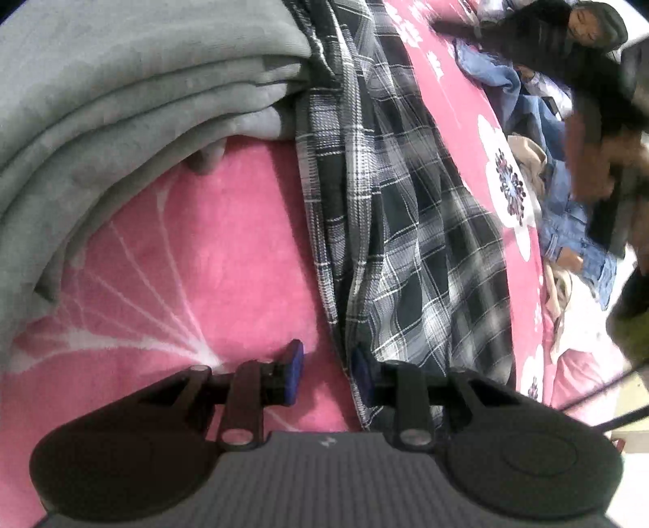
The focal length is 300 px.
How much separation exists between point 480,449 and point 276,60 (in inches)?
5.42

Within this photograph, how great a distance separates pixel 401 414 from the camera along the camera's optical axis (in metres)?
0.07

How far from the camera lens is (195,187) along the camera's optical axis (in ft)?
0.35

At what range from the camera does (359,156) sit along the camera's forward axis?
0.13m

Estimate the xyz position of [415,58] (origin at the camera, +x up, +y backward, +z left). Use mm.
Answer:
(257, -272, -105)

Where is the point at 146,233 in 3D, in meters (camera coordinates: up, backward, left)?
(0.017, -0.093, 0.063)

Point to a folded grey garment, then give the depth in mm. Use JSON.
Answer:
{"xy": [121, 101], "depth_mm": 58}

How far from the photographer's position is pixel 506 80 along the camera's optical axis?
1.305ft

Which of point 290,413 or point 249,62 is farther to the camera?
point 290,413

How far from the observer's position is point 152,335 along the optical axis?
9.2cm

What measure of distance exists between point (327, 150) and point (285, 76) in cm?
3.9

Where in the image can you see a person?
[584,26]

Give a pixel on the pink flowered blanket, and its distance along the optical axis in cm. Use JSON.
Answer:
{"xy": [203, 263], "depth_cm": 10.7}

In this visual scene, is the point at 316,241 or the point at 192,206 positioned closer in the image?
the point at 192,206

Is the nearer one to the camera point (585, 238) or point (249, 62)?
point (249, 62)

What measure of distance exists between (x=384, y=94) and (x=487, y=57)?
491 mm

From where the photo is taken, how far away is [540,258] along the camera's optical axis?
463 millimetres

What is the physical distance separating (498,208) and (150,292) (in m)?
0.40

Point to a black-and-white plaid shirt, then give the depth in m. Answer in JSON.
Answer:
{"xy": [406, 243], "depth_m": 0.170}

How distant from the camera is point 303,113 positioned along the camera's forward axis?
4.89 inches

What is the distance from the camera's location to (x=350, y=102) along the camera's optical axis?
0.401ft
